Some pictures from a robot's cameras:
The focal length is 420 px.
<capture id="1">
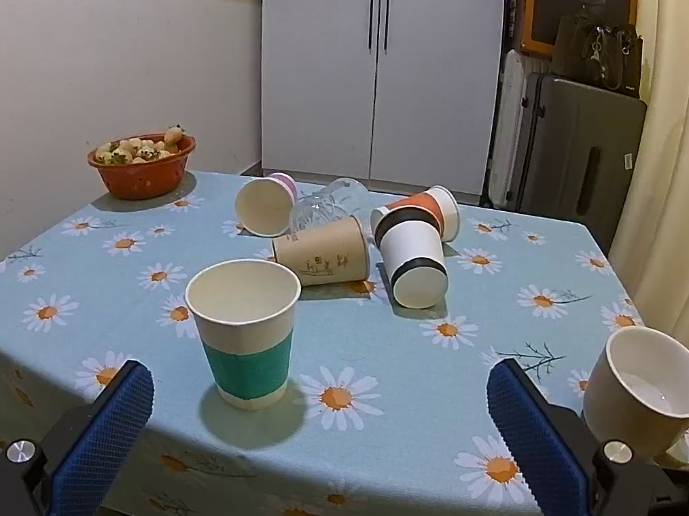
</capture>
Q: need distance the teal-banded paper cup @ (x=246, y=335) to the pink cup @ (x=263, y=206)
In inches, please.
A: 11.4 inches
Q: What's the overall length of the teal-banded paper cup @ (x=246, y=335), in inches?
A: 4.1 inches
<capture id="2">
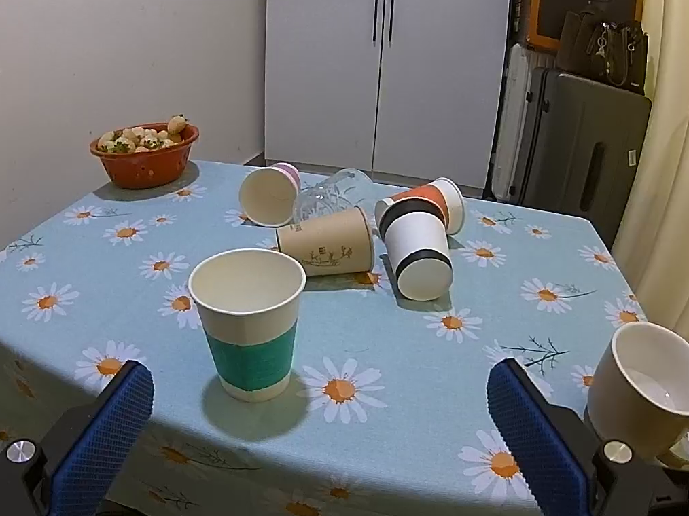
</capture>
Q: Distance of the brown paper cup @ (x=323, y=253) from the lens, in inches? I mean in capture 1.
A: 15.7 inches
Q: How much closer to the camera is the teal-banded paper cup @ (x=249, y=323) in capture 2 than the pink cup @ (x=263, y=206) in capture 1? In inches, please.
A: 10.8 inches
